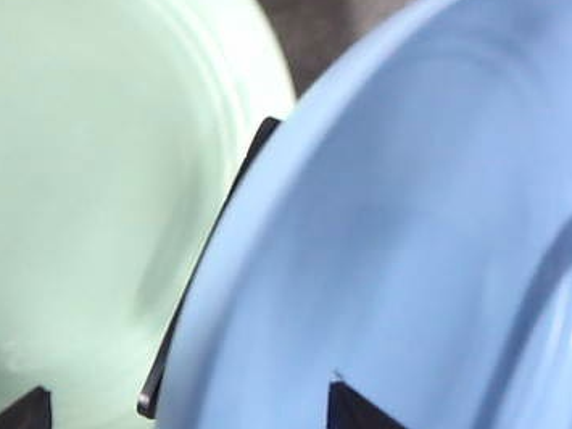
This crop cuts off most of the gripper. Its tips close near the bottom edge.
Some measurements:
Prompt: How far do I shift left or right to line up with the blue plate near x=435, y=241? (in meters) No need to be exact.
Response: right: 0.07 m

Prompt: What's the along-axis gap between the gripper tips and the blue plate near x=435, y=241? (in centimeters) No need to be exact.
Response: 8 cm

